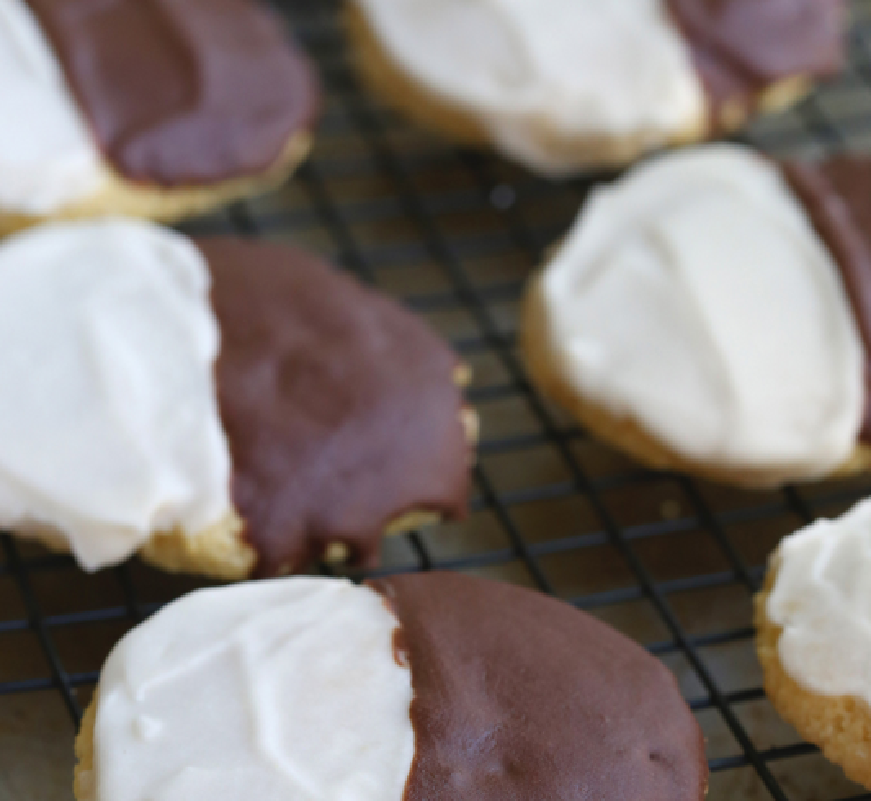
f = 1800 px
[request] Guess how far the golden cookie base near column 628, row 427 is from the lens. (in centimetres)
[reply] 26.2 cm
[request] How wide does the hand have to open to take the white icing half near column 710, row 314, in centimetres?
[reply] 4.0 cm
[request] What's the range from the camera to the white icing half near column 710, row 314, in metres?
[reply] 0.265 m
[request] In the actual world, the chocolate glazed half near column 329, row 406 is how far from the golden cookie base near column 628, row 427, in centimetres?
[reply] 4.5 cm
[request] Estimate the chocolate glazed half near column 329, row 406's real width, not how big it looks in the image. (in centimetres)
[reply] 3.3 cm
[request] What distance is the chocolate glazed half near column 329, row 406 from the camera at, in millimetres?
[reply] 248 mm
